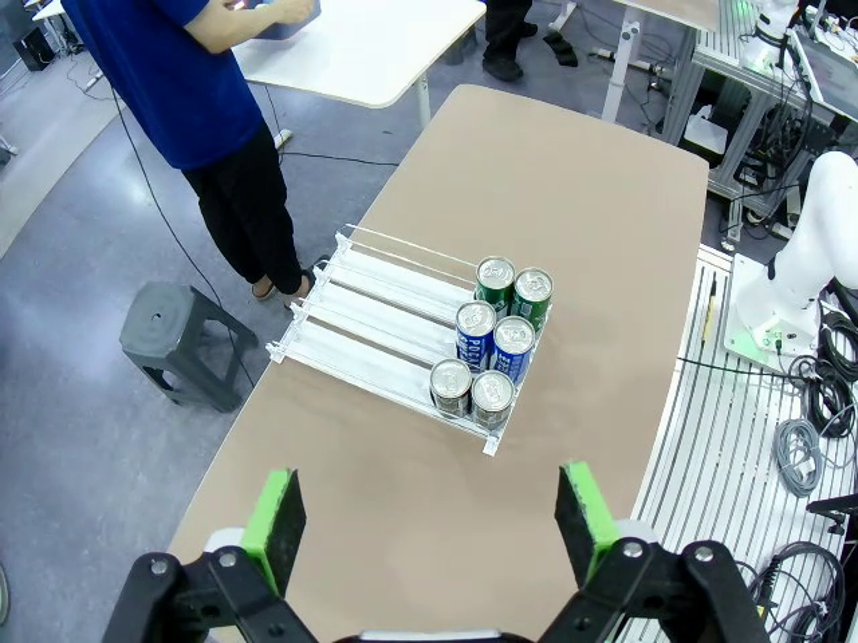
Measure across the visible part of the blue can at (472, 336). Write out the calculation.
Actual span: about 4.3 cm
Edge pixels: (457, 336), (492, 336)
Span in pixels = 492 - 457 = 35 px
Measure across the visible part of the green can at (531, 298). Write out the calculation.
Actual span: about 4.7 cm
Edge pixels: (514, 296), (550, 301)
Span in pixels = sqrt((550 - 514)^2 + (301 - 296)^2) = 36 px
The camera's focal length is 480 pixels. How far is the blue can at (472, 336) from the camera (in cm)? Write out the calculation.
Distance = focal length * actual span / span in pixels = 480 * 4.3 / 35 = 59.0 cm
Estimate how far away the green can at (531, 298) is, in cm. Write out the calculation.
Distance = focal length * actual span / span in pixels = 480 * 4.7 / 36 = 62.7 cm
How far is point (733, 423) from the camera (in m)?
0.78
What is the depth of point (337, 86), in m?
1.07
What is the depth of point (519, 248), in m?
0.81
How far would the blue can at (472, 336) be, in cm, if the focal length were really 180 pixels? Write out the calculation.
Distance = focal length * actual span / span in pixels = 180 * 4.3 / 35 = 22.1 cm
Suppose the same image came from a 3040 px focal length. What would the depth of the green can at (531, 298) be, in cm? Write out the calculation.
Distance = focal length * actual span / span in pixels = 3040 * 4.7 / 36 = 396.9 cm
